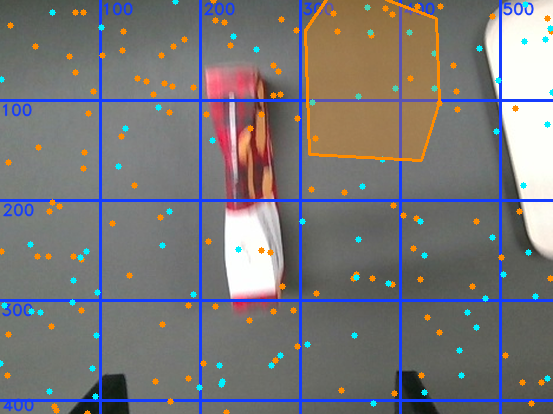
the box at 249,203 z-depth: 0.400 metres.
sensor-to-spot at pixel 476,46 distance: 0.464 metres.
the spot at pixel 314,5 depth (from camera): 0.464 metres.
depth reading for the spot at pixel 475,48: 0.464 metres.
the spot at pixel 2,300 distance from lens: 0.519 metres.
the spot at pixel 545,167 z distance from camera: 0.475 metres.
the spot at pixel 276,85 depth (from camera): 0.476 metres.
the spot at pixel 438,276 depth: 0.499 metres.
